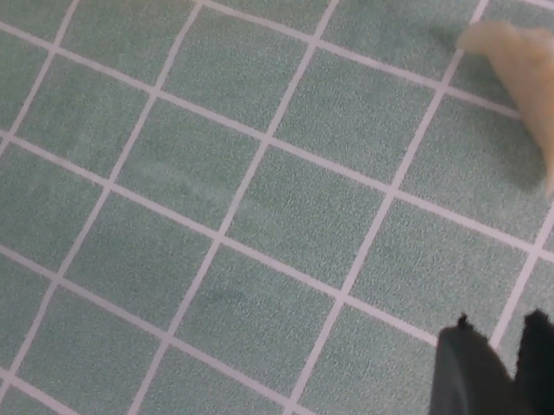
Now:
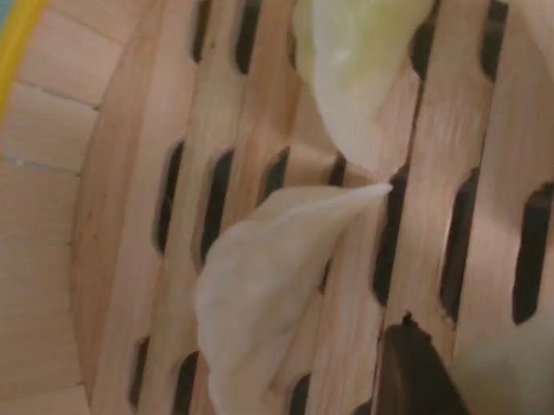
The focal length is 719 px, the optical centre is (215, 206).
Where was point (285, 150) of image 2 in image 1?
out of view
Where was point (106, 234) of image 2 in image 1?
out of view
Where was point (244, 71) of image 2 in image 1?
out of view
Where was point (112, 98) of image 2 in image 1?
out of view
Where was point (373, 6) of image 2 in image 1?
out of view
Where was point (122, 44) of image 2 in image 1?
out of view
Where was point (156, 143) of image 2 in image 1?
out of view
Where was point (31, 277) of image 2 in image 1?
out of view
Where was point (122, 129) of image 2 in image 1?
out of view
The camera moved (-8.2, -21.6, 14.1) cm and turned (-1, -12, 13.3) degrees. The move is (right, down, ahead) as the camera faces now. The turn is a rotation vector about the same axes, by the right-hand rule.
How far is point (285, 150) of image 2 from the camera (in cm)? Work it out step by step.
Same point in image 1: out of view, so can't triangulate
Estimated depth ≈ 17.7 cm
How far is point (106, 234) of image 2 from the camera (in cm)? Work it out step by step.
Same point in image 1: out of view, so can't triangulate
Estimated depth ≈ 18.7 cm
